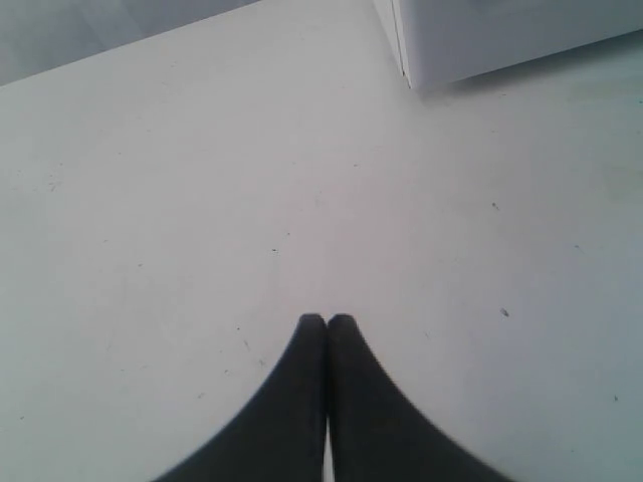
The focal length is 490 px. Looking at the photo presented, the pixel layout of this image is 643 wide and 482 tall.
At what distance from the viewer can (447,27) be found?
387mm

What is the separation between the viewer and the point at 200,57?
61.4 centimetres

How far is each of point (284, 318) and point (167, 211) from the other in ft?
0.56

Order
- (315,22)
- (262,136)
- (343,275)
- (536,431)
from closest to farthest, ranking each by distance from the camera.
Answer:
1. (536,431)
2. (343,275)
3. (262,136)
4. (315,22)

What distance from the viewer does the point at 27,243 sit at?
440mm

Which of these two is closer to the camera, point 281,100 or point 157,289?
point 157,289

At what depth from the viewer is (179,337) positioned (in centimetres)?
31.3

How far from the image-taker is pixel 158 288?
1.159ft

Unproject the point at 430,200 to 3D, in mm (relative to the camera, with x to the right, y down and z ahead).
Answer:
(78, -13, 350)

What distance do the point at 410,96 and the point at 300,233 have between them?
17.7 cm

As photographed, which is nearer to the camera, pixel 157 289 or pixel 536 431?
pixel 536 431

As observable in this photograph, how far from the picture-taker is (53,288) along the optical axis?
38.7 cm

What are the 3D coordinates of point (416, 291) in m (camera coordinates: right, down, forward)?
(0.058, 0.044, 0.295)

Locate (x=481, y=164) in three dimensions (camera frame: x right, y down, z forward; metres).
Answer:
(0.119, -0.040, 0.364)

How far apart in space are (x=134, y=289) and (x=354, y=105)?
0.25m

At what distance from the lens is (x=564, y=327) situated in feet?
0.83

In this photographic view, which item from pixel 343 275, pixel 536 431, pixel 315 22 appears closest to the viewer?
pixel 536 431

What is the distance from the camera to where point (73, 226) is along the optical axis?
44.0cm

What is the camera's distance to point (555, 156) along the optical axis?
0.35 m

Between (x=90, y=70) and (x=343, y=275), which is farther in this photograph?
(x=90, y=70)

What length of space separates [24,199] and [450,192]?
0.41m

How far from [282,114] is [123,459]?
0.32 m

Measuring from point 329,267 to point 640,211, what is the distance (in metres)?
0.19
